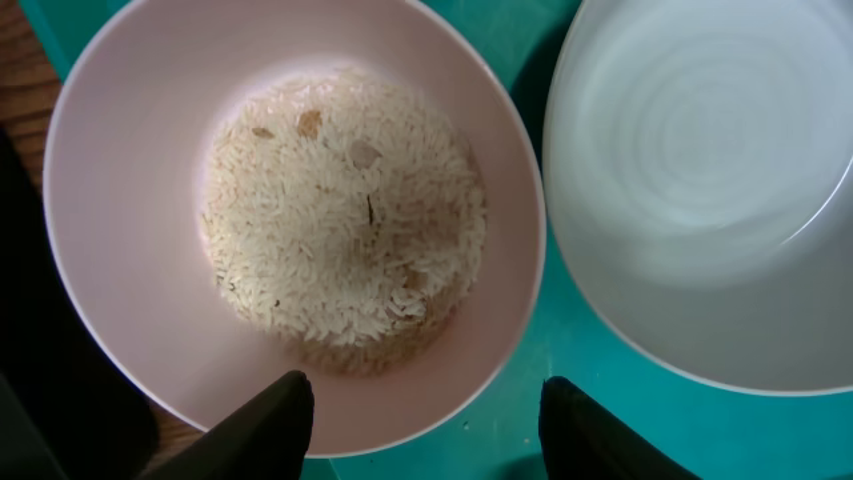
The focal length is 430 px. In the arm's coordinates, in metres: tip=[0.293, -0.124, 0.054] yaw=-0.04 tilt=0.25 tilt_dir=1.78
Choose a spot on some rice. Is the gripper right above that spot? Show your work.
Rice: at (344, 207)
Going straight down, the gripper lands at: (432, 327)
Error right in the picture: about -0.027 m
Error up in the picture: about 0.035 m
Picture right, in the arm's axes = (cos(yaw), sin(yaw)) = (cos(-0.04), sin(-0.04)) = (0.999, -0.040)
Picture up, in the arm's axes = (-sin(yaw), cos(yaw)) = (0.040, 0.999)
Move = error right * picture right + error up * picture up = -0.027 * (0.999, -0.040) + 0.035 * (0.040, 0.999) = (-0.026, 0.036) m
Target = tip + move = (0.293, -0.124) + (-0.026, 0.036) = (0.267, -0.088) m
Length of the move = sqrt((-0.026)^2 + 0.036^2) = 0.044 m
Lined up (within 0.02 m)? 0.044 >= 0.02, so no
